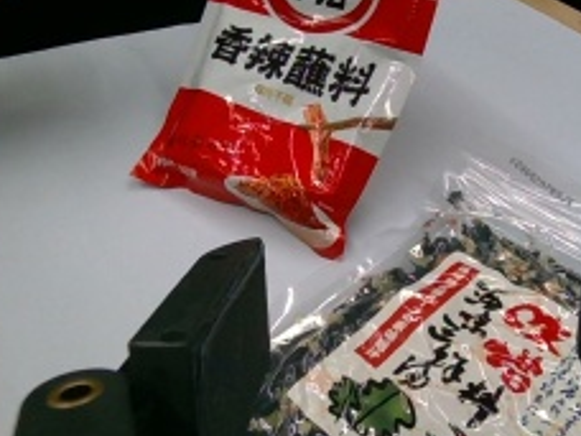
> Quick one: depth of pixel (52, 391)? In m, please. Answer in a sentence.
In this image, the depth of pixel (52, 391) is roughly 0.069 m.
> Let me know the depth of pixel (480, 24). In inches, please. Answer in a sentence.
The z-distance from the camera to pixel (480, 24) is 20.3 in.
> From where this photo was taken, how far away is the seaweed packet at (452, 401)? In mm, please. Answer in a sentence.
The depth of the seaweed packet at (452, 401) is 214 mm.
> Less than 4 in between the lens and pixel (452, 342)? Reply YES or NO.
NO
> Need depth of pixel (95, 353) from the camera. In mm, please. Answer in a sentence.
The depth of pixel (95, 353) is 275 mm.
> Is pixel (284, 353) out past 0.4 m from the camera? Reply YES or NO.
NO
